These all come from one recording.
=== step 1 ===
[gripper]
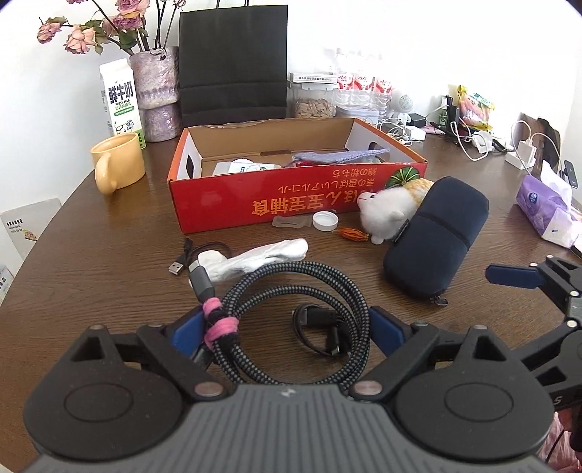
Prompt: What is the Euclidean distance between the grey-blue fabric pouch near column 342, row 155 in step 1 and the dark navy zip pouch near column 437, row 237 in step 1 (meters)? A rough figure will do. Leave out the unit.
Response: 0.18

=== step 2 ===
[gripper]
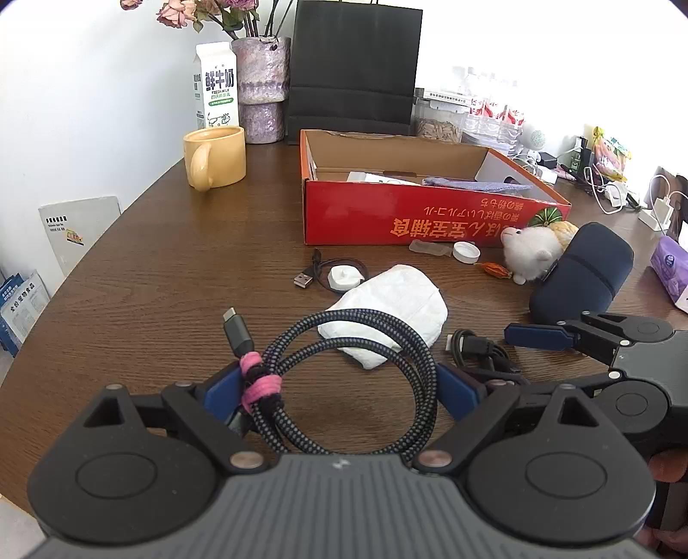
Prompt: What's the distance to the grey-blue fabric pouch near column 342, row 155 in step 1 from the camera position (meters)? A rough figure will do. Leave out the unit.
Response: 0.36

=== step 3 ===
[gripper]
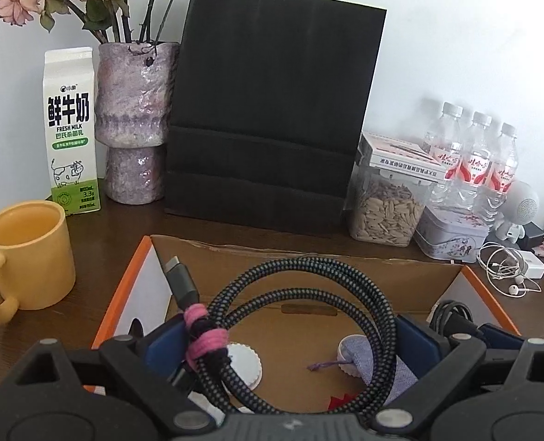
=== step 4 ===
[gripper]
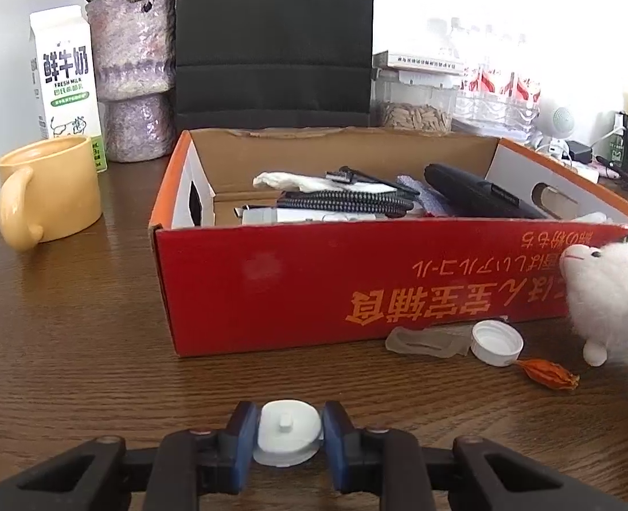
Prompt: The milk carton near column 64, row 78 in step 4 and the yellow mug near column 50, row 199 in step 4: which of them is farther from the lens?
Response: milk carton

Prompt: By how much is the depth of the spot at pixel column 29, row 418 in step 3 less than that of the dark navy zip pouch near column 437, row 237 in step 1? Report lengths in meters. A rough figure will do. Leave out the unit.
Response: 0.19

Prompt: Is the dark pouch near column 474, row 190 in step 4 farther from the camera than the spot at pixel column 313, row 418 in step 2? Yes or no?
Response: Yes.

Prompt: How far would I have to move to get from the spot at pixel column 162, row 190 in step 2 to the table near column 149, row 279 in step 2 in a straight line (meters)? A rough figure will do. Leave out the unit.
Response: 0.24

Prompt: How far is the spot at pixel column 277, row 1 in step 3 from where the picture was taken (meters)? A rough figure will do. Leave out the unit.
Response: 0.38

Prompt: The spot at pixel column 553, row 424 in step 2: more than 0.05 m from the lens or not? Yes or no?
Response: Yes.

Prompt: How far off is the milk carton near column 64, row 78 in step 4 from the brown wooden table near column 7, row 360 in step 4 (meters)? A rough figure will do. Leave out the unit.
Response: 0.39

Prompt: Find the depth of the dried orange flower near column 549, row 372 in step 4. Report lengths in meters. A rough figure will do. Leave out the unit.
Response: 0.19

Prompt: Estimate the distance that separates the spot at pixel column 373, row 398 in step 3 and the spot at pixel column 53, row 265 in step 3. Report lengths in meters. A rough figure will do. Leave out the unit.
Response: 0.30

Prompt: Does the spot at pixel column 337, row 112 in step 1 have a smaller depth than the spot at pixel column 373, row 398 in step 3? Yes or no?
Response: No.

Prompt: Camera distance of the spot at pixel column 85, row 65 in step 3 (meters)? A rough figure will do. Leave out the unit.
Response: 0.38

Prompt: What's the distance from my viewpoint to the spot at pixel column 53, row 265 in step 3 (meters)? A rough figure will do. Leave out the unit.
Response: 0.28

